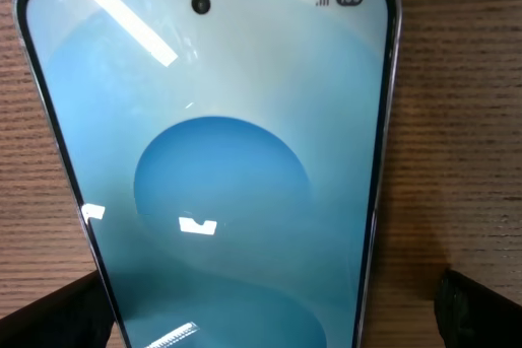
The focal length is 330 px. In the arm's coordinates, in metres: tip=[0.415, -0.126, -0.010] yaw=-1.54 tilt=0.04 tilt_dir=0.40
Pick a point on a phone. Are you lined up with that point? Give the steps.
Phone: pixel (214, 86)
Going straight down, the gripper lands at: (278, 286)
Gap right in the picture ≈ -0.013 m
Gap up in the picture ≈ 0.057 m
Picture right, in the arm's axes = (cos(yaw), sin(yaw)) = (cos(-1.54), sin(-1.54)) = (0.031, -1.000)
Picture up, in the arm's axes = (-sin(yaw), cos(yaw)) = (1.000, 0.031)
Move = gap right * picture right + gap up * picture up = -0.013 * (0.031, -1.000) + 0.057 * (1.000, 0.031) = (0.057, 0.015) m
Goal = tip + move = (0.415, -0.126) + (0.057, 0.015) = (0.472, -0.111) m
Length of the move = sqrt(0.057^2 + 0.015^2) = 0.059 m
Lined up (within 0.02 m)? 0.059 >= 0.02, so no
